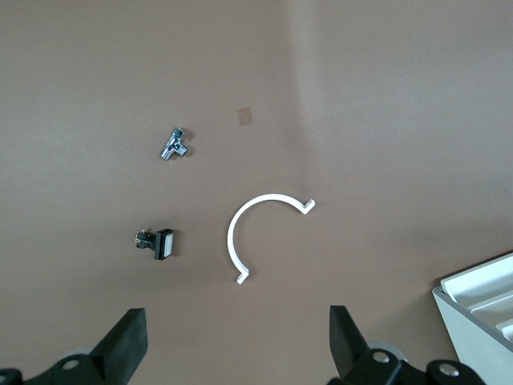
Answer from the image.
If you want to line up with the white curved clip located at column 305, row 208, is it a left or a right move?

Right.

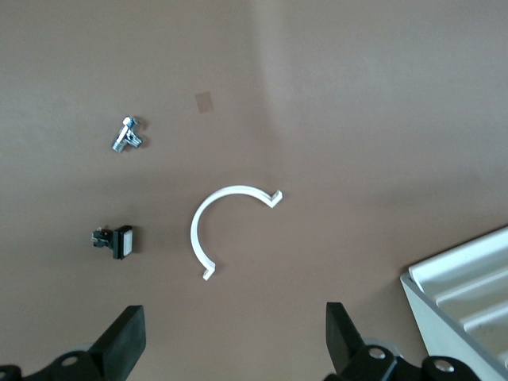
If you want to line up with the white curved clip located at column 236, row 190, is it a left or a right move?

Left.

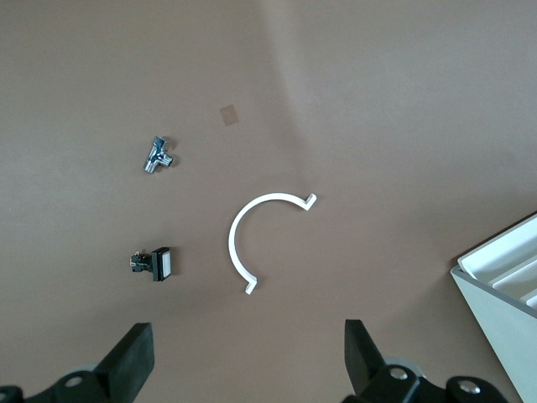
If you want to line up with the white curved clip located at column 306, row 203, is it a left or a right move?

Right.

